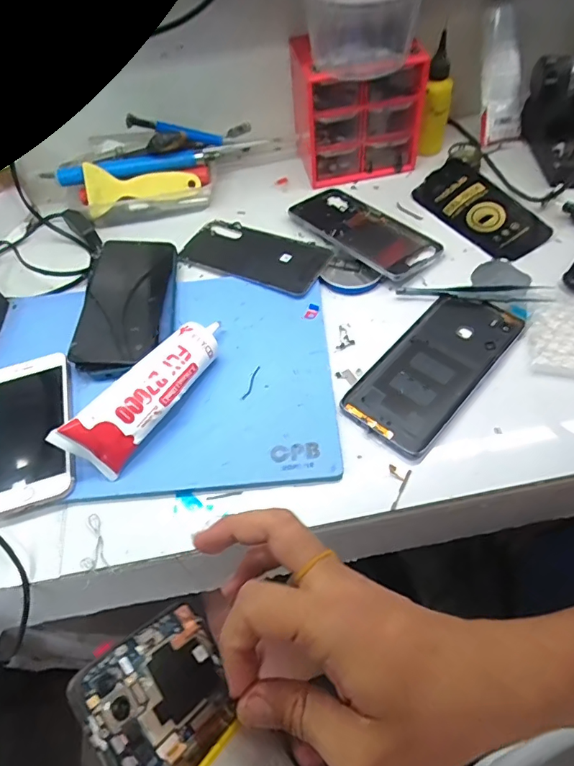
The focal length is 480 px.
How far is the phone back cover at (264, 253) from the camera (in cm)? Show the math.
Edge pixels: (190, 239), (319, 276)
True size ≈ 13.9 cm
Size in pixels = √((319 − 190)² + (276 − 239)²) = 134 px
Depth = focal length × true size / size in pixels = 480 × 13.9 / 134 = 49.8 cm
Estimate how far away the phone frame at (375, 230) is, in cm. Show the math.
Edge pixels: (304, 199), (426, 267)
True size ≈ 14.8 cm
Size in pixels = √((426 − 304)² + (267 − 199)²) = 140 px
Depth = focal length × true size / size in pixels = 480 × 14.8 / 140 = 50.7 cm
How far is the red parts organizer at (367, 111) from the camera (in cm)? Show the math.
Edge pixels: (308, 39), (309, 182)
True size ≈ 16.2 cm
Size in pixels = √((309 − 308)² + (182 − 39)²) = 143 px
Depth = focal length × true size / size in pixels = 480 × 16.2 / 143 = 54.4 cm
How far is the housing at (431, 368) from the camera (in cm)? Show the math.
Edge pixels: (493, 304), (382, 441)
True size ≈ 14.8 cm
Size in pixels = √((493 − 382)² + (441 − 304)²) = 176 px
Depth = focal length × true size / size in pixels = 480 × 14.8 / 176 = 40.4 cm
